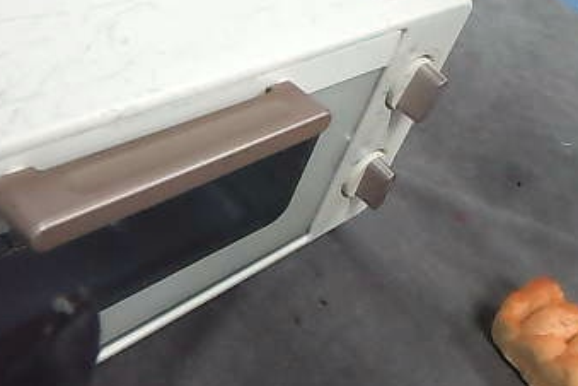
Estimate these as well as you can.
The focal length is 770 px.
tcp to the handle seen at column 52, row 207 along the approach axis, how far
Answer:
Approx. 112 millimetres
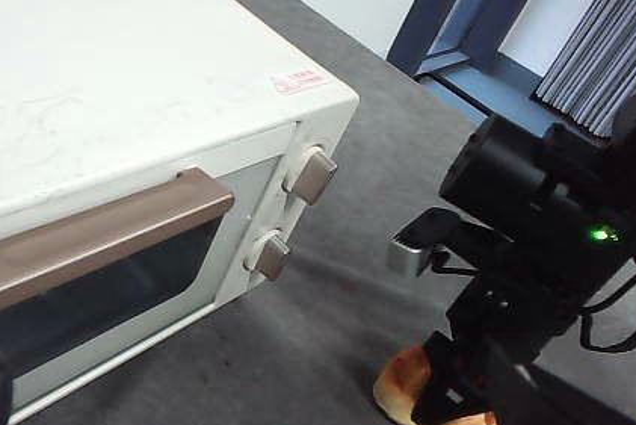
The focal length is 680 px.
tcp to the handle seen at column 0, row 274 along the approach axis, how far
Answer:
Approx. 117 millimetres
